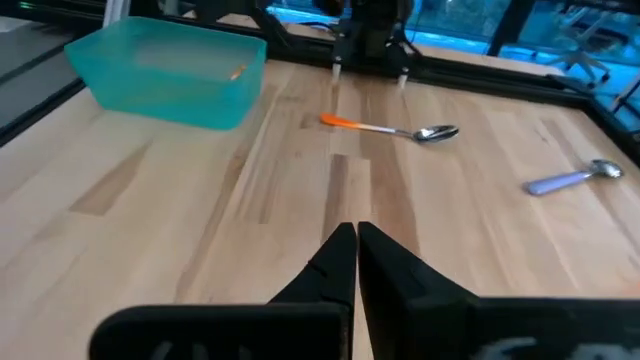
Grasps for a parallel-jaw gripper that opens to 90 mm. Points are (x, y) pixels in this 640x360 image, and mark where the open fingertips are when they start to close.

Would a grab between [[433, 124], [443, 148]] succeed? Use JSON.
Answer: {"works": true}

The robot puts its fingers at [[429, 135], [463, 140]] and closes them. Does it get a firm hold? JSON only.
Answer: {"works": false, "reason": "finger_hits_object"}

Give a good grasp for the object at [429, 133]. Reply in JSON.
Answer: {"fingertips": [[425, 123], [451, 151]]}

